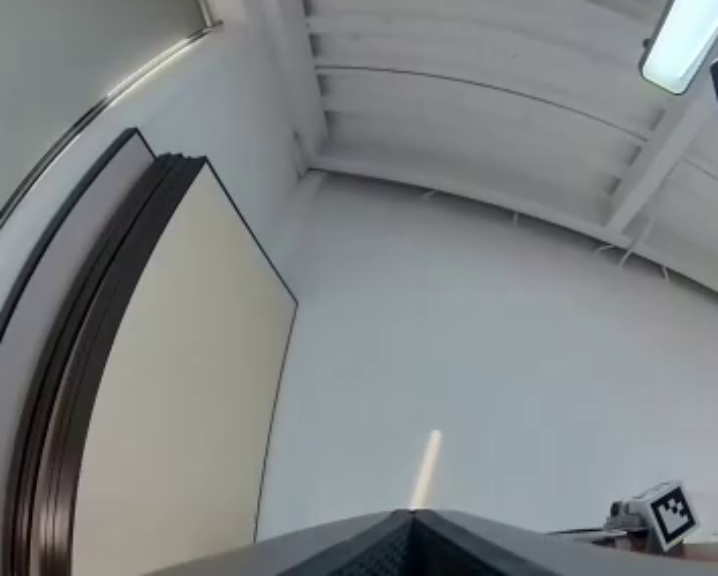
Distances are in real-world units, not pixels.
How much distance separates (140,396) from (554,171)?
224.3 centimetres

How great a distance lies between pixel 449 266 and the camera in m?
1.759

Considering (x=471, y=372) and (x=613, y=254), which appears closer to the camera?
(x=471, y=372)

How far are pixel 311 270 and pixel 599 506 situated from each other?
2.018m

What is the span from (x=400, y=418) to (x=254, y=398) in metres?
0.672

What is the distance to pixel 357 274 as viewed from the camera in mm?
1807

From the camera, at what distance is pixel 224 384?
1.072m

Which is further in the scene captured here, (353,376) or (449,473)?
(353,376)

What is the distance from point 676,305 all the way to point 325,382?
2316 mm

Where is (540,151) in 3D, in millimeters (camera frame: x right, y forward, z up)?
(1026, 1621, 868)

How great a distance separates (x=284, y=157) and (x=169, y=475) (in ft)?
6.160

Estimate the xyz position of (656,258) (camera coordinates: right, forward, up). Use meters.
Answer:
(1.879, 1.467, 0.311)

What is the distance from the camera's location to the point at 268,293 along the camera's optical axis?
1.428 metres

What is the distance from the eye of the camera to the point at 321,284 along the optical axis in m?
1.799

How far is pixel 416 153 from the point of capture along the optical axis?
2046mm

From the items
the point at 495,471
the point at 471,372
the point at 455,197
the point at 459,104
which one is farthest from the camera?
the point at 455,197

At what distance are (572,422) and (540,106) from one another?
1689 millimetres

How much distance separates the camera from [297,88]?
177.4cm

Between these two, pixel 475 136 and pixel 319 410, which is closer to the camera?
pixel 319 410

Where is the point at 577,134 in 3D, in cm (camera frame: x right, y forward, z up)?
(115.0, 143.0, 92.8)

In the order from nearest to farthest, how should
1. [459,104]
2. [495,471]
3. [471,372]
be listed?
[495,471], [471,372], [459,104]

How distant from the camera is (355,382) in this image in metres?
1.458

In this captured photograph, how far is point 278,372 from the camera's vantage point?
1495 mm
